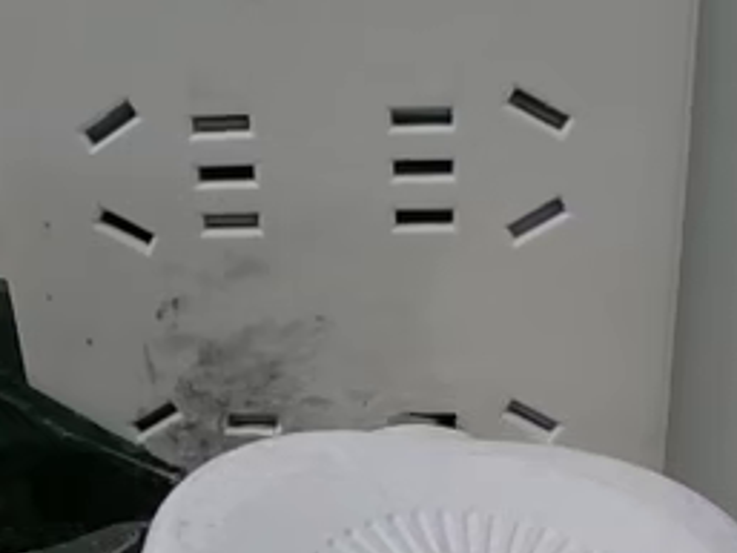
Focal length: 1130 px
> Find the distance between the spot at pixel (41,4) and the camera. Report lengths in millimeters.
129 millimeters
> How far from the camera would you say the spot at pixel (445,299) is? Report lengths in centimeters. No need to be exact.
14 centimeters
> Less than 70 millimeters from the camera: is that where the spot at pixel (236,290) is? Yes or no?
No
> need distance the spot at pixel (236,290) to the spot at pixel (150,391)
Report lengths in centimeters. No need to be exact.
2 centimeters
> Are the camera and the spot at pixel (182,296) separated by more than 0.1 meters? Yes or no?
Yes
